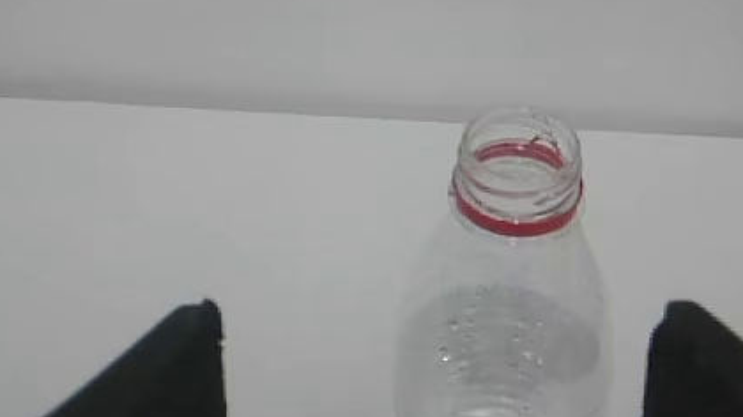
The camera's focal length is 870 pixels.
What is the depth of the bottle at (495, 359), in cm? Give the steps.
True size ~ 5.8 cm
Edge pixels: (395, 359), (605, 359)
Size in pixels = 605 - 395 = 210 px
Depth = focal length * true size / size in pixels = 870 * 5.8 / 210 = 24.0 cm
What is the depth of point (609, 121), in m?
0.58
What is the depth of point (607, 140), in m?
0.56
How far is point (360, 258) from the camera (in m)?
0.47
